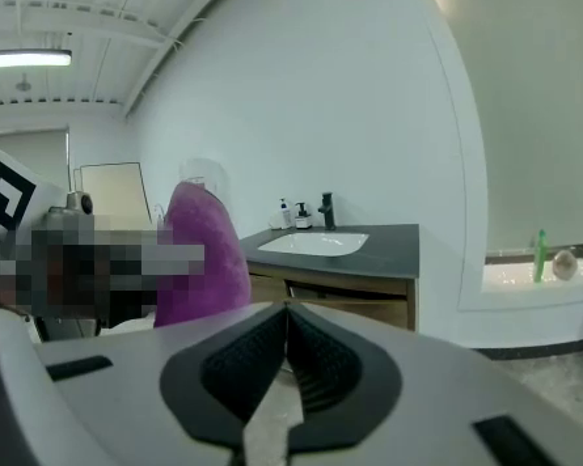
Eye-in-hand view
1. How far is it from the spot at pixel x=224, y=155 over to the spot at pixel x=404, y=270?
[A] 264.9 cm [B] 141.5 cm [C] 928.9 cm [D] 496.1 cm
[B]
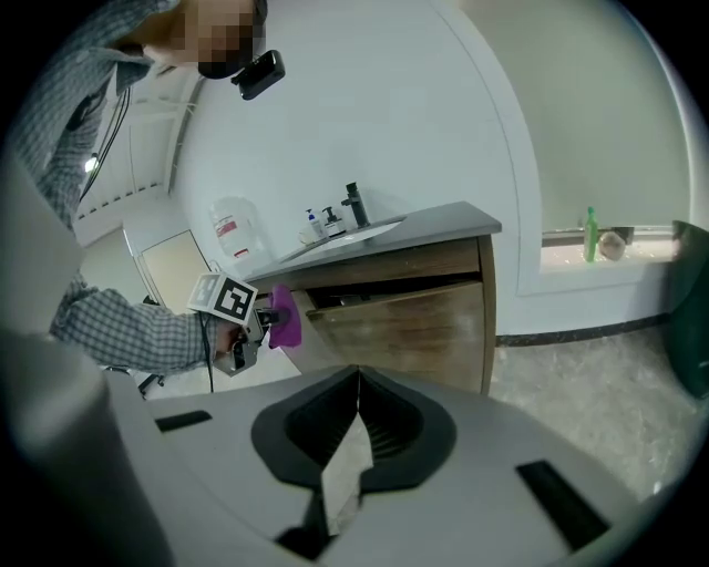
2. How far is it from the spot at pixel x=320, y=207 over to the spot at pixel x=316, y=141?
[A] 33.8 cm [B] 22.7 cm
[A]
